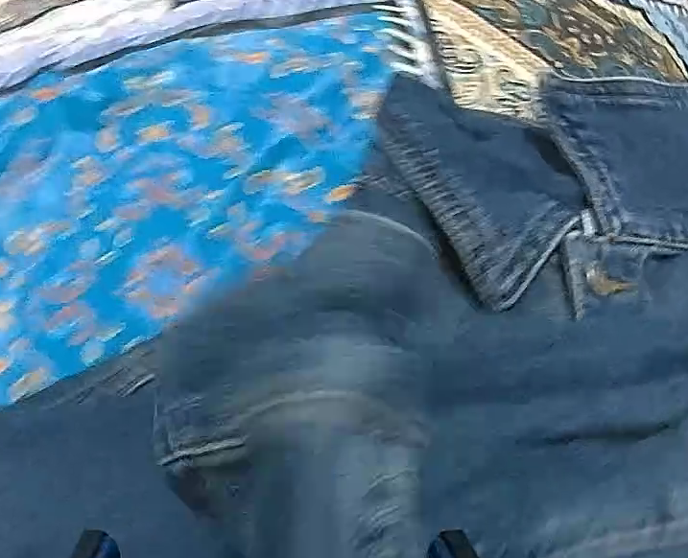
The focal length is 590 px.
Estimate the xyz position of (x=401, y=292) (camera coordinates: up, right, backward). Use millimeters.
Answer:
(-5, 20, -208)

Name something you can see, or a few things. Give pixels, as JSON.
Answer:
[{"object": "denim sleeve", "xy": [319, 409]}]

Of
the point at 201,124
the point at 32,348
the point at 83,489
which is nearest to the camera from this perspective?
the point at 83,489

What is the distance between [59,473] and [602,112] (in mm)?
268

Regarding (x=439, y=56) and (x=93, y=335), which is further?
(x=439, y=56)

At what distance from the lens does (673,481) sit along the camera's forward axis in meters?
0.157

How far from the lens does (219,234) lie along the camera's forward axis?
248 mm

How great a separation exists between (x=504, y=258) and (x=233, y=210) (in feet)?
0.378

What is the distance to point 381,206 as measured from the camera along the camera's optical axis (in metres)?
0.219

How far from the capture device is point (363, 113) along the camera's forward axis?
268 mm

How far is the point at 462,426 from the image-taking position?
178 millimetres

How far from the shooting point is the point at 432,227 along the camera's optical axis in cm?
21.6

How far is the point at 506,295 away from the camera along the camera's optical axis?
0.694 feet

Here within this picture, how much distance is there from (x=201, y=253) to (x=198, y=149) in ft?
0.175

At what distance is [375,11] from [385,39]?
2.1cm

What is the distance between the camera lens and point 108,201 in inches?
10.00

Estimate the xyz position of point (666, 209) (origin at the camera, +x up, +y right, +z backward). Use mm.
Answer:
(37, 144, -235)

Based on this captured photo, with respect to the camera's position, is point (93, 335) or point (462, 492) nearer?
point (462, 492)
